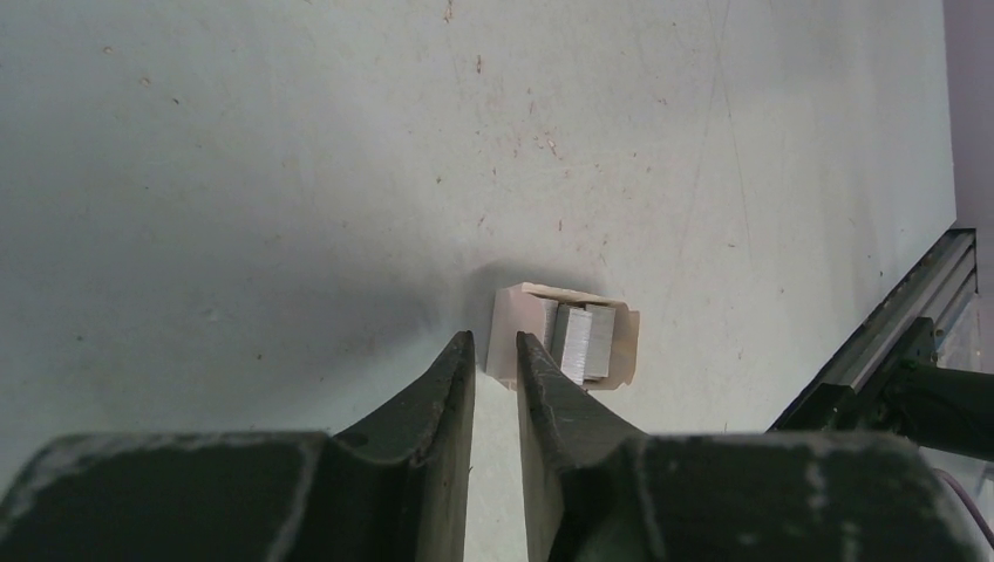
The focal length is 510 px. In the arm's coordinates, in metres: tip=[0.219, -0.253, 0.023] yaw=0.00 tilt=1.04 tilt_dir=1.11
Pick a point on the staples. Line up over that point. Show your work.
Staples: at (583, 341)
Spot straight below the gripper: (462, 338)
Error right in the image ~ 0.043 m
Error up in the image ~ -0.003 m
Image right, in the arm's axes = (cos(yaw), sin(yaw)) = (cos(0.00), sin(0.00)) = (1.000, 0.000)
Image up, in the arm's axes = (-sin(yaw), cos(yaw)) = (0.000, 1.000)
Move = error right * image right + error up * image up = 0.043 * (1.000, 0.000) + (-0.003) * (0.000, 1.000) = (0.043, -0.003) m
New position = tip + move = (0.219, -0.253) + (0.043, -0.003) = (0.262, -0.256) m
Length of the move = sqrt(0.043**2 + (-0.003)**2) = 0.043 m
Already lined up (within 0.02 m)? 0.043 >= 0.02, so no
